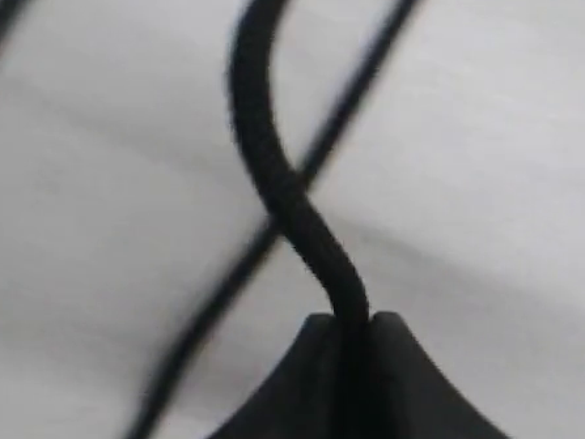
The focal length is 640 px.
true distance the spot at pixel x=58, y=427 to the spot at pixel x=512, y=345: 14 centimeters
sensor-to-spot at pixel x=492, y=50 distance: 18 centimeters
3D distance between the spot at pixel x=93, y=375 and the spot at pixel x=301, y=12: 12 centimeters
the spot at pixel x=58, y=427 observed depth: 20 centimeters
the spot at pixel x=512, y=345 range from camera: 20 centimeters
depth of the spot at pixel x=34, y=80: 18 centimeters
